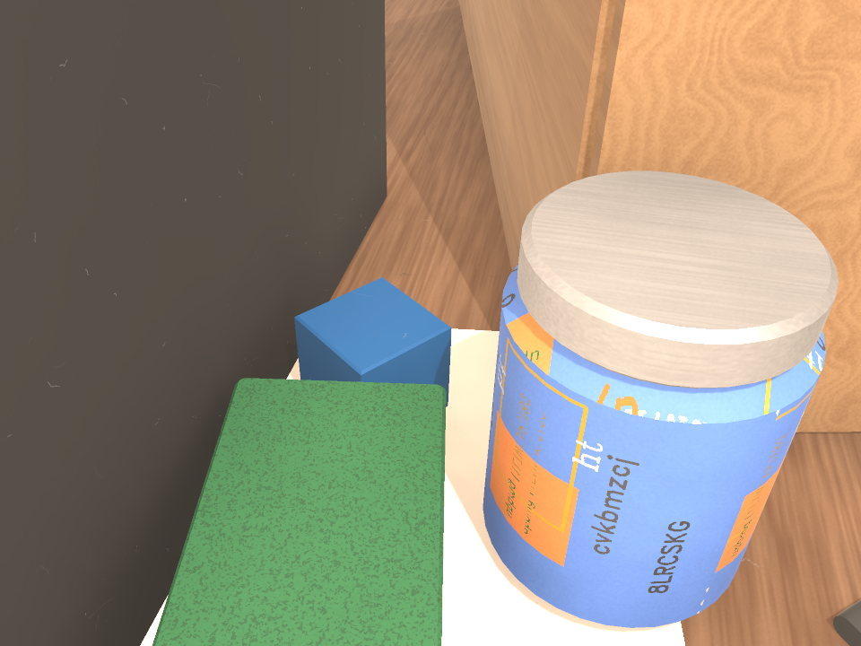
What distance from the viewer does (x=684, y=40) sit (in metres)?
0.189

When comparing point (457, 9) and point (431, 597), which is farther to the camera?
point (457, 9)

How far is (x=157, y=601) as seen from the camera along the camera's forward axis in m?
0.212

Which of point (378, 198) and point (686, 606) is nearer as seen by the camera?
point (686, 606)

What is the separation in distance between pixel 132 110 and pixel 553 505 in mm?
127

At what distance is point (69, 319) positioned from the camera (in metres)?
0.156

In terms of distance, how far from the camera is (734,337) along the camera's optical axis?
15.3cm

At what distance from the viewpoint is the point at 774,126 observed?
0.203 meters

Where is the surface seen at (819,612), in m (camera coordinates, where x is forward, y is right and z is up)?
(0.220, 0.105, -0.078)

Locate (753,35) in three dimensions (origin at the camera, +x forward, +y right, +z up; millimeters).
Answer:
(188, 75, 67)

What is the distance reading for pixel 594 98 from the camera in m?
0.205

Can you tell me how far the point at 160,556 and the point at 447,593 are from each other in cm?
7.6

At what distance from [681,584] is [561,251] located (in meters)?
0.088

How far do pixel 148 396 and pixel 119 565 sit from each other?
40 millimetres

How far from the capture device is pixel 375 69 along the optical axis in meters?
0.336

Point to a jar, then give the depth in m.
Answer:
(648, 389), 0.163 m

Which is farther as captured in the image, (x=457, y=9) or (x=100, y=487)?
(x=457, y=9)

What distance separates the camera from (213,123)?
7.93 inches
